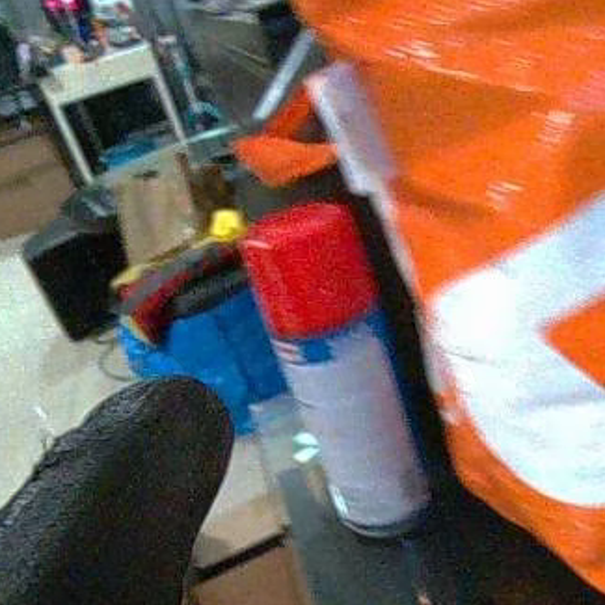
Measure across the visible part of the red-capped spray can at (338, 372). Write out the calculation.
Real size ~ 5.6 cm
Opposite edges: (291, 389), (387, 356)
Size in pixels = sqrt((387 - 291)**2 + (389 - 356)**2) = 102 px
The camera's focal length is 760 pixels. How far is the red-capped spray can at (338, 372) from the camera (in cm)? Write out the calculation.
Depth = focal length * real size / size in pixels = 760 * 5.6 / 102 = 41.7 cm
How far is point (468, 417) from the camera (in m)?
0.335
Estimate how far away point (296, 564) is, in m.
0.456
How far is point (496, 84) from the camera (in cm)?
24.1
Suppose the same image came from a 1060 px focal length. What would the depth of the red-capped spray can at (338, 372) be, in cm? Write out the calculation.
Depth = focal length * real size / size in pixels = 1060 * 5.6 / 102 = 58.2 cm
